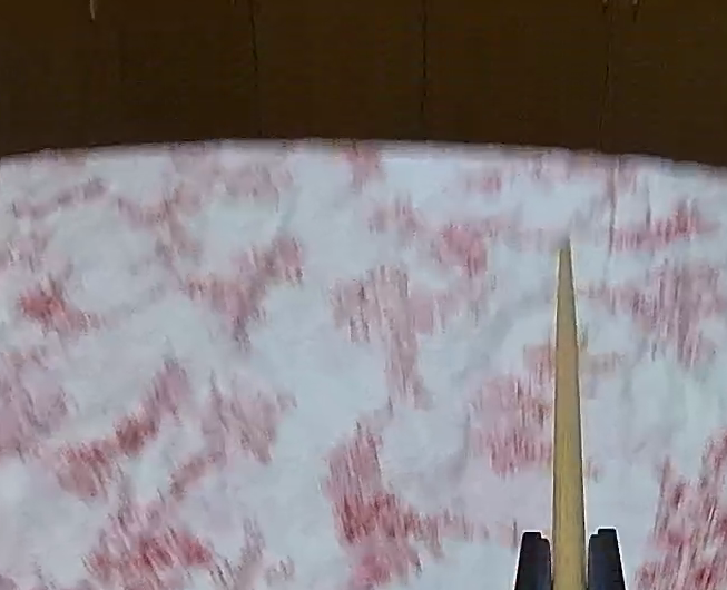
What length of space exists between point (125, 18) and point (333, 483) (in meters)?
1.553

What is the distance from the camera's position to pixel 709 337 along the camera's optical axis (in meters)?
0.239

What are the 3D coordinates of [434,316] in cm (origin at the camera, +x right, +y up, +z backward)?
(2.7, -0.8, -26.4)

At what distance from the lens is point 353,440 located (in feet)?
0.716

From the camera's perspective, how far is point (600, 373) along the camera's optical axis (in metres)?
0.230

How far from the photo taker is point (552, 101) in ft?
4.490

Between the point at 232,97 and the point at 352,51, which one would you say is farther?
the point at 232,97

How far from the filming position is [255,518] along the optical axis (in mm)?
198

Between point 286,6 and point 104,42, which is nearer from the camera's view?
point 286,6

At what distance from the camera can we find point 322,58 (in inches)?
56.30

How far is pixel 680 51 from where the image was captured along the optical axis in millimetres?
1225

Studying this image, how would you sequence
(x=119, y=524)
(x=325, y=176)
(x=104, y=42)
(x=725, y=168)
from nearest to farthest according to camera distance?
(x=119, y=524) < (x=325, y=176) < (x=725, y=168) < (x=104, y=42)

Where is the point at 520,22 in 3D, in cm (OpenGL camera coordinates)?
(28.2, 55.2, -128.3)

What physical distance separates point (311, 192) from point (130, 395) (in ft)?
0.483

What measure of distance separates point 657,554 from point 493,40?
4.280 ft

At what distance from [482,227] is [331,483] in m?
0.151

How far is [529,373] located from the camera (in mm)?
234

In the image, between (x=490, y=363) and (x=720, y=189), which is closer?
(x=490, y=363)

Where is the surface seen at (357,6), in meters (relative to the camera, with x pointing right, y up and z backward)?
(-0.043, 0.593, -1.344)

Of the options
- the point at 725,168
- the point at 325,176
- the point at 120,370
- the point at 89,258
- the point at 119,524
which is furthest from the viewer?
the point at 725,168

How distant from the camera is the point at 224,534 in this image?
0.638 feet

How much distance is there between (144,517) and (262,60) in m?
1.396

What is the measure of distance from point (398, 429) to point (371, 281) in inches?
3.19
